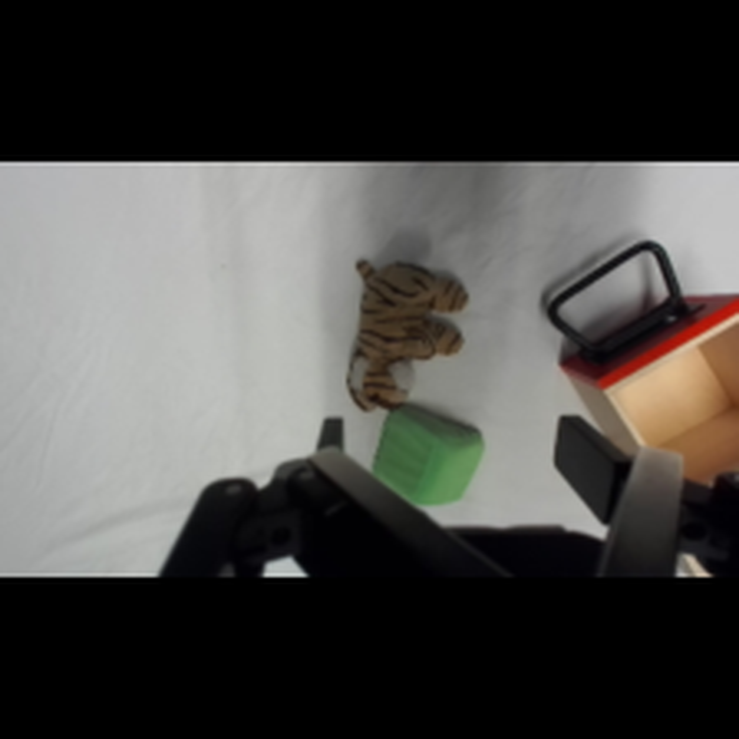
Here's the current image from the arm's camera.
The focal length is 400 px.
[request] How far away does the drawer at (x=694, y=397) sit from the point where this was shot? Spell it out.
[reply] thirty-eight centimetres
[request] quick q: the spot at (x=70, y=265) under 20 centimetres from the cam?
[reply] no
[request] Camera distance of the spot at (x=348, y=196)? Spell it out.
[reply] thirty-six centimetres
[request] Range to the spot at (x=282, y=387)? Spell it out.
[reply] forty-one centimetres
